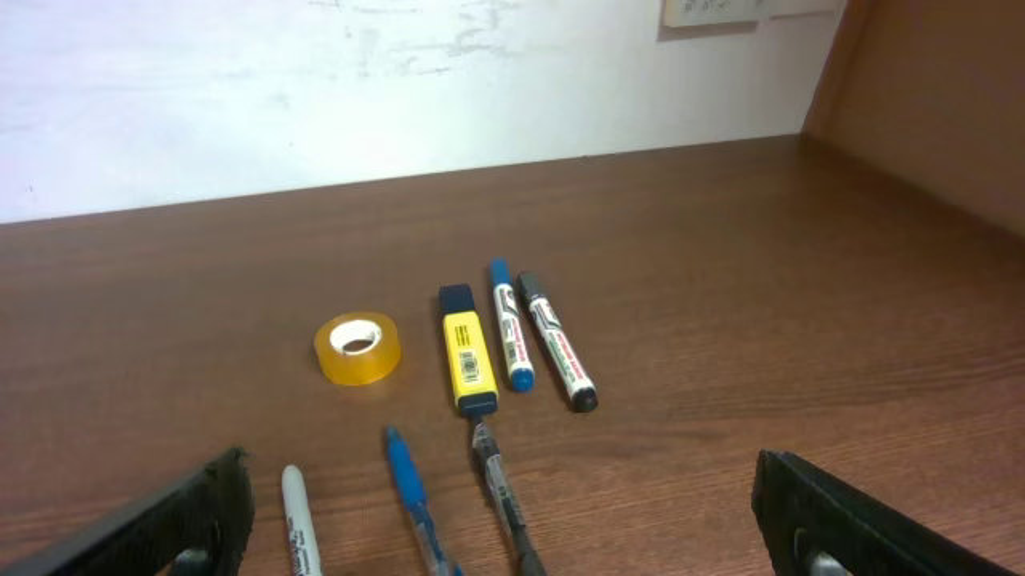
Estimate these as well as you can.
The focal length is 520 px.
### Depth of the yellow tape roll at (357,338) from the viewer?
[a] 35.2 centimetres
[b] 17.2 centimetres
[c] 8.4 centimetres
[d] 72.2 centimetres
a

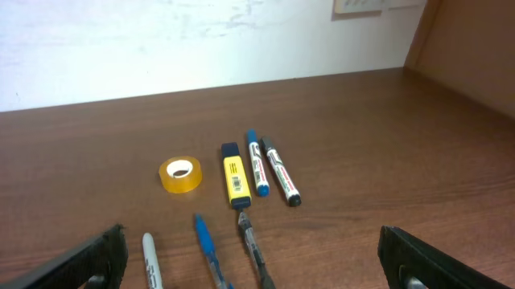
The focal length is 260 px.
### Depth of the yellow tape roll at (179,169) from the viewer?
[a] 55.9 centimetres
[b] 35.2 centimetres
b

